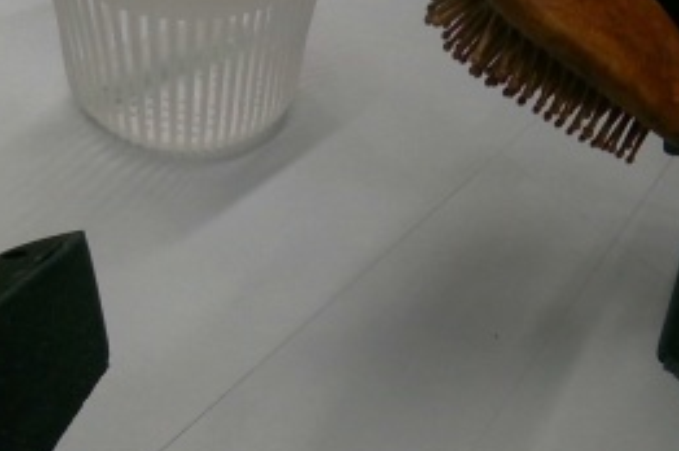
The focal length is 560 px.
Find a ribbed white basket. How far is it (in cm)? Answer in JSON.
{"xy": [180, 58], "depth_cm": 24.1}
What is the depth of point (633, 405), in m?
0.28
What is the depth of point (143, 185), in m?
0.28
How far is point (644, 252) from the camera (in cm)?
35.3
